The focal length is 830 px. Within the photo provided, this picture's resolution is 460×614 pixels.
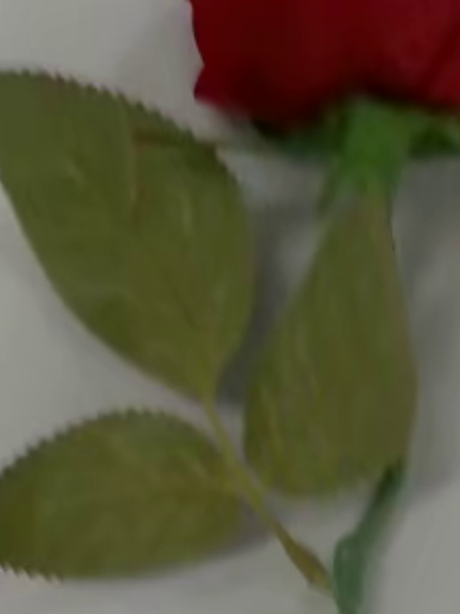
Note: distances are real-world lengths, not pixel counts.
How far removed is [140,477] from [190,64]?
9.0 cm

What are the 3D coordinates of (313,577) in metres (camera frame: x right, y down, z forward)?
(0.017, 0.054, 0.162)

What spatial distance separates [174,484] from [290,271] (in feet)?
0.166

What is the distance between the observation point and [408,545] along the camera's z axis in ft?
0.543

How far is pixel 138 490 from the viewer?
0.162 meters

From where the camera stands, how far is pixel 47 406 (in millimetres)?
169

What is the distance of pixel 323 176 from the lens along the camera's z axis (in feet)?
0.583

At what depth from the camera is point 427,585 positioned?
0.539 ft

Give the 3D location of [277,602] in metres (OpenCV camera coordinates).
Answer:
(0.010, 0.059, 0.163)

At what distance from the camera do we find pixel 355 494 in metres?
0.168

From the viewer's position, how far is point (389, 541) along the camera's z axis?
0.544 feet

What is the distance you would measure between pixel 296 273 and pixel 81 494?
6.4 centimetres

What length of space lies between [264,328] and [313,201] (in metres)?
0.029

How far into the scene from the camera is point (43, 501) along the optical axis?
16.2 centimetres

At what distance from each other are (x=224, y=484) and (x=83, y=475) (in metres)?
0.028

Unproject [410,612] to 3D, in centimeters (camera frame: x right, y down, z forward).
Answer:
(3.6, 6.1, 16.3)

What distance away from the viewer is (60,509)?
0.161m
